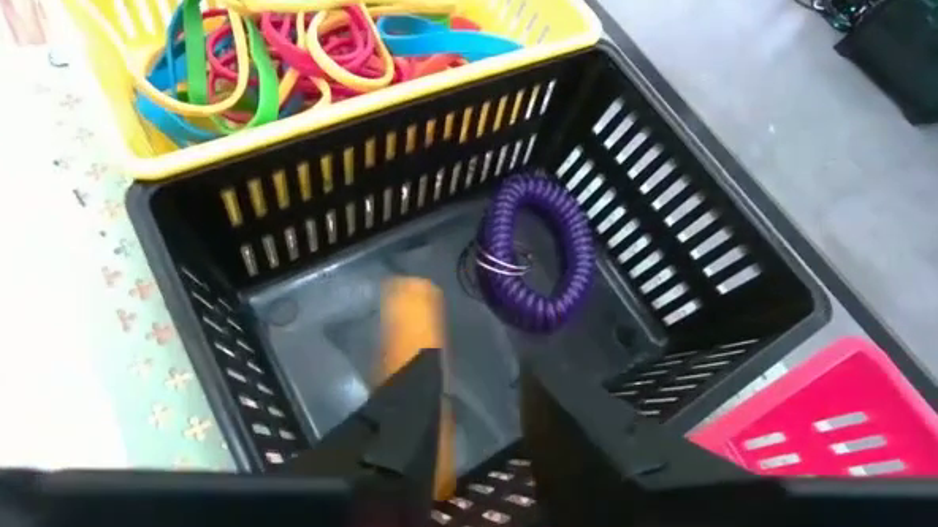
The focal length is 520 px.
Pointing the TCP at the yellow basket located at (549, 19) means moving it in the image up.
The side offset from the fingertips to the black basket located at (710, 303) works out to 81 mm right.
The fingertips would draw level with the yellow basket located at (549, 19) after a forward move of 103 mm.
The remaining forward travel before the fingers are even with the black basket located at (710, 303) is 60 mm.
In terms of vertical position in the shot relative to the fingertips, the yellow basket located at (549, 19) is further up.
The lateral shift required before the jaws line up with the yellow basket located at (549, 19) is 30 mm right.
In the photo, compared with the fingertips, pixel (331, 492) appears lower.
